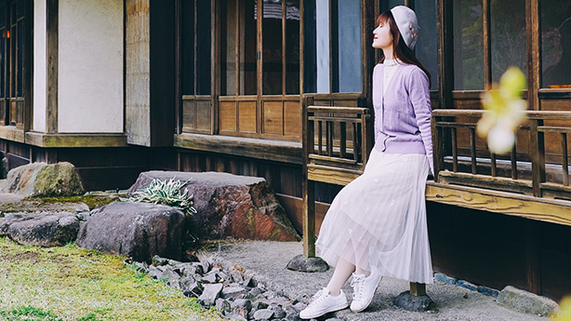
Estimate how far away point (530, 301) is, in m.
4.641
